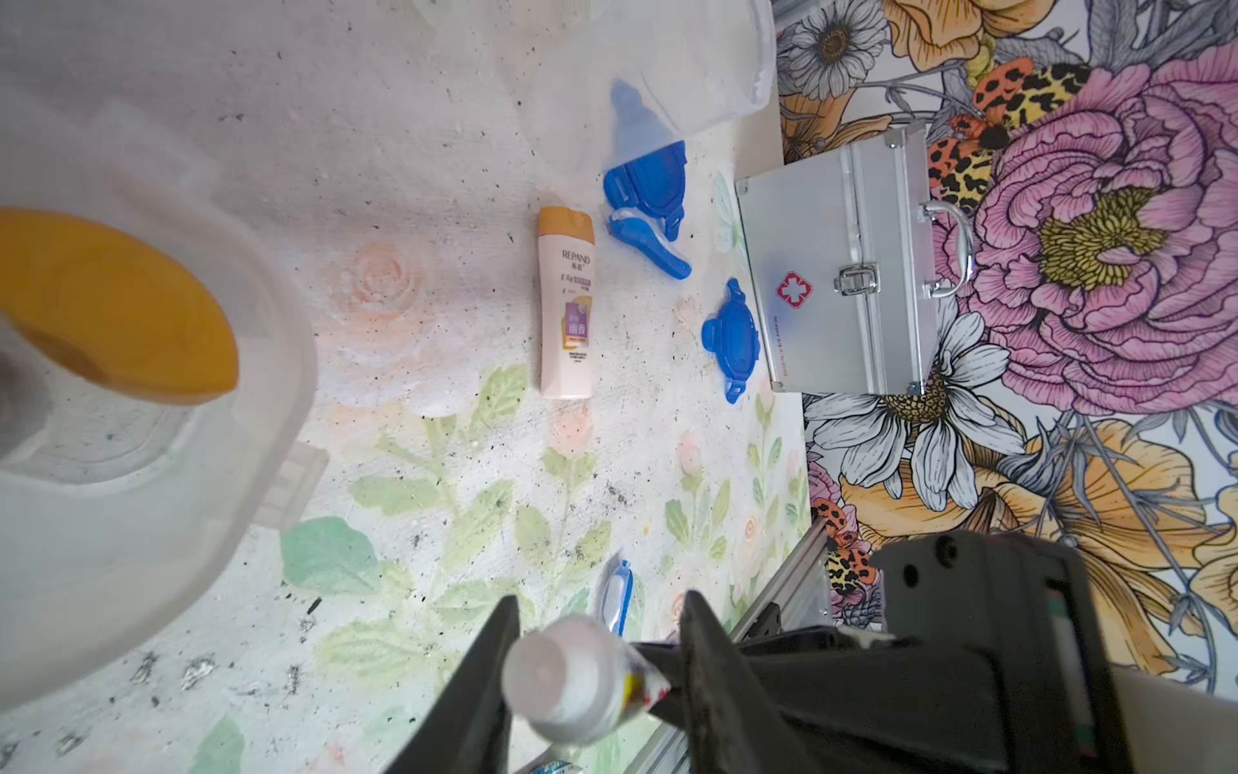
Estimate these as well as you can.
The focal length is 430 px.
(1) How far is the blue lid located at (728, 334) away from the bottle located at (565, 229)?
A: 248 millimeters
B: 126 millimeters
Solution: A
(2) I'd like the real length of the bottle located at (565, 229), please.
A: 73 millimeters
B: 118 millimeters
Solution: B
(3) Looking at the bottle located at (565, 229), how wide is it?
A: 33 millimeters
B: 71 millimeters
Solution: A
